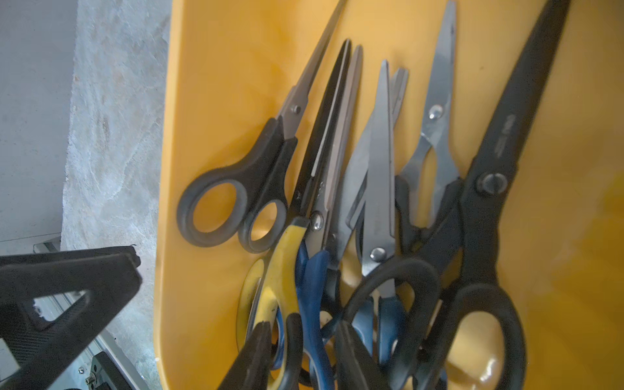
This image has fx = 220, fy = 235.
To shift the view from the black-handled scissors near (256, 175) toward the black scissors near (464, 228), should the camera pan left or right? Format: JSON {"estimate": "right"}
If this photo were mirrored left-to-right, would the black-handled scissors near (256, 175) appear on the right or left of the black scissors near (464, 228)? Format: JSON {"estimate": "right"}
